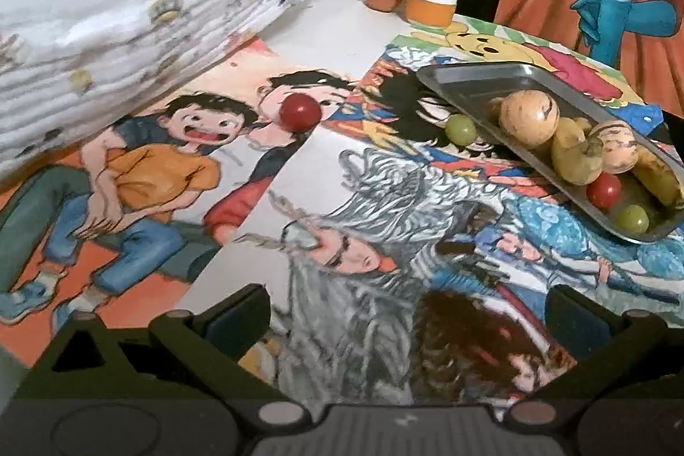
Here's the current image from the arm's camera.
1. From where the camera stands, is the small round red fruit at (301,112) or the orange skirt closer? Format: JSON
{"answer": "small round red fruit"}
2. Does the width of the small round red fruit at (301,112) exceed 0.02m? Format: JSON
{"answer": true}
